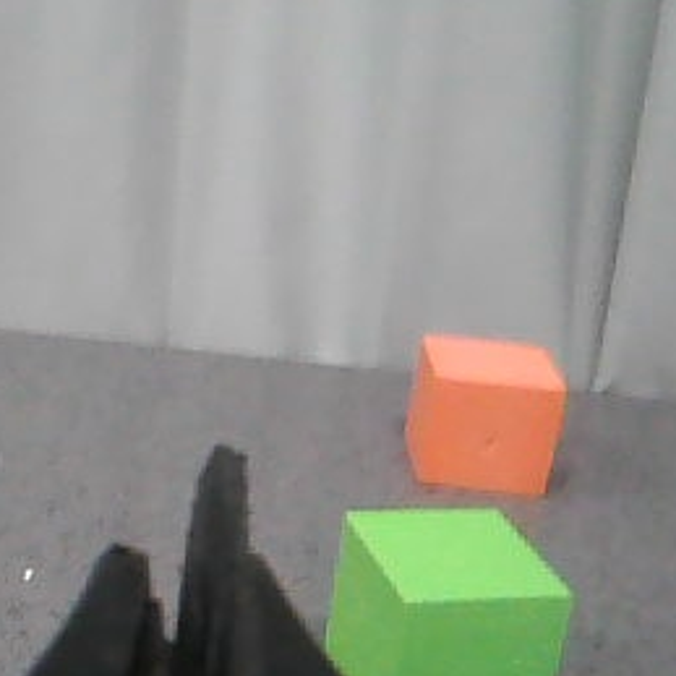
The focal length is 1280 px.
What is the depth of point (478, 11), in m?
0.71
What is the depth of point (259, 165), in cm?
74.7
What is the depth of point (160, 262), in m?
0.77
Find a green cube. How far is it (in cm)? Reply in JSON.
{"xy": [450, 612], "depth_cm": 41.7}
